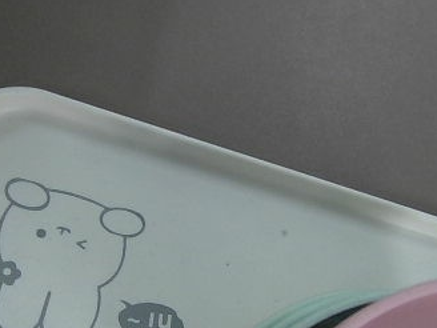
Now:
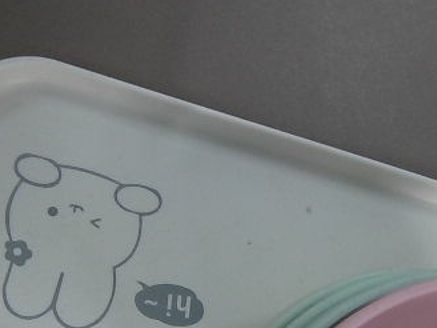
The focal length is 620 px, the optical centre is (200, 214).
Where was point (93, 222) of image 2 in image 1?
[80, 243]
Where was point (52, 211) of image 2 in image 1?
[41, 233]
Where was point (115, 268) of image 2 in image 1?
[99, 288]
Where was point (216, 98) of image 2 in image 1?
[198, 126]
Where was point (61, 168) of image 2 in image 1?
[50, 192]
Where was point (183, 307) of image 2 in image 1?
[164, 325]
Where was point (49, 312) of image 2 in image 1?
out of view
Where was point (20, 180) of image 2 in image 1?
[10, 203]
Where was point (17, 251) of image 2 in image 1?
[7, 271]
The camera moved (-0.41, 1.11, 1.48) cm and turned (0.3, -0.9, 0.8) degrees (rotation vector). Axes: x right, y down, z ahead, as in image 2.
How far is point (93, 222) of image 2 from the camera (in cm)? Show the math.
Match in image 1: (80, 243)
Lens distortion: small
With the camera's turn undone = (80, 243) rotated by (-0.3, 0.9, -0.8) degrees = (90, 248)
Shift in y = 248 - 222 = 26 px
Pixels from centre = 248 - 214 = 34 px
Depth = (focal length · move down - pixels from centre · move ahead) / shift = (620 · 1.11 - 34 · 1.48) / 26 = (688.2 - 50.32) / 26 = 637.88 / 26 = 24.5 cm
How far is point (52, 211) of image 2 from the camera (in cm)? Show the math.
Match in image 1: (41, 233)
Lens distortion: small
With the camera's turn undone = (41, 233) rotated by (-0.3, 0.9, -0.8) degrees = (52, 238)
Shift in y = 238 - 211 = 27 px
Pixels from centre = 238 - 214 = 24 px
Depth = (focal length · move down - pixels from centre · move ahead) / shift = (620 · 1.11 - 24 · 1.48) / 27 = (688.2 - 35.52) / 27 = 652.68 / 27 = 24.2 cm
